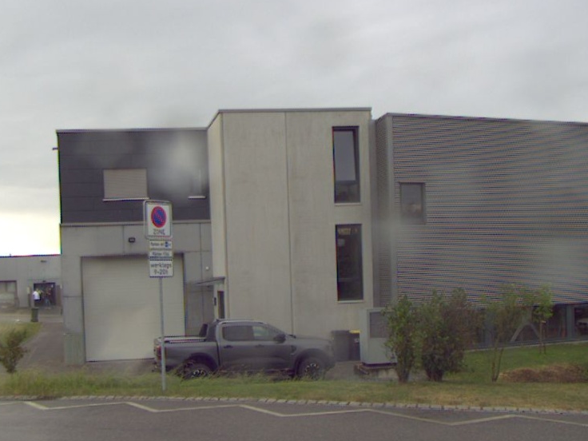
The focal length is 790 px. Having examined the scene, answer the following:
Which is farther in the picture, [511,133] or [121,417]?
[511,133]

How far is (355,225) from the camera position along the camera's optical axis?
1153 inches

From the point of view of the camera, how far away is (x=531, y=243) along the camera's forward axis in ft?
102

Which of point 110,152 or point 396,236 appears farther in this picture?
point 110,152

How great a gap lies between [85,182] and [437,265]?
44.7ft

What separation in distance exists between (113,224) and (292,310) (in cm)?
775

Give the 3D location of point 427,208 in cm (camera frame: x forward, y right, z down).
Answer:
(2907, 470, -38)

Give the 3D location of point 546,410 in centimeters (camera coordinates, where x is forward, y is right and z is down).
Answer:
(1120, 347, 254)

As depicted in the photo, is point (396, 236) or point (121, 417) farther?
point (396, 236)

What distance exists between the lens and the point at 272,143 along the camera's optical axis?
28.6 metres

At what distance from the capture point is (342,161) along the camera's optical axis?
31.2 metres

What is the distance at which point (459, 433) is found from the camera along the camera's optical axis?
30.2 feet

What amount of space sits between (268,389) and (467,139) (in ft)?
62.3

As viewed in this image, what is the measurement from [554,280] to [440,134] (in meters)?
7.34

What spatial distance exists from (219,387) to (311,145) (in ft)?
54.0

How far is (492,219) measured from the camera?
3043 centimetres

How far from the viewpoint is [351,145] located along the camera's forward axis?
29473 mm

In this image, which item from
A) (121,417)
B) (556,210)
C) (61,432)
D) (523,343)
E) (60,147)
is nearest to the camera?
(61,432)

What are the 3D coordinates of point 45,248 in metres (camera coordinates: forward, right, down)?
(72.36, -23.45, 2.39)

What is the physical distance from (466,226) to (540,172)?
13.3 ft

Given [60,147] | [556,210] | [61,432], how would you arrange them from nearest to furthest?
[61,432] → [60,147] → [556,210]

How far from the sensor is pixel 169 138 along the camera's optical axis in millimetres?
31007

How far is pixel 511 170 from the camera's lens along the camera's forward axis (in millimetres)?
30914
